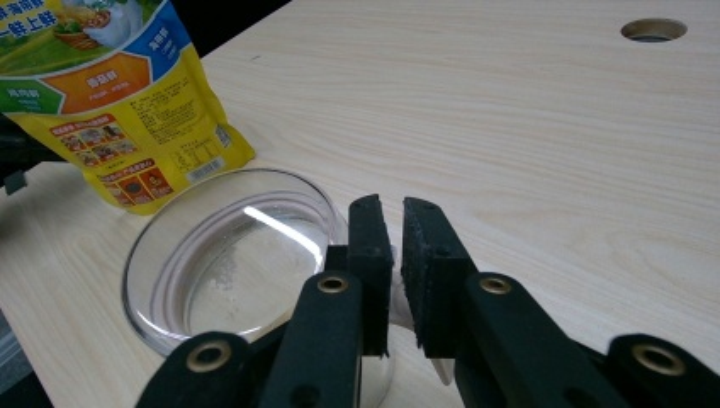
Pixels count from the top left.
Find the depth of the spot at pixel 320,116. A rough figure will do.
Its depth is about 0.38 meters.
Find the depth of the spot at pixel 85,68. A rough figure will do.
Its depth is about 0.25 meters.
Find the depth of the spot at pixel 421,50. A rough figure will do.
Its depth is about 0.43 meters.
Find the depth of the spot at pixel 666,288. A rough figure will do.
Its depth is about 0.19 meters.
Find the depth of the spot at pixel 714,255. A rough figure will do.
Its depth is about 0.20 meters.
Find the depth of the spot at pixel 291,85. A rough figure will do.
Its depth is about 0.44 meters.
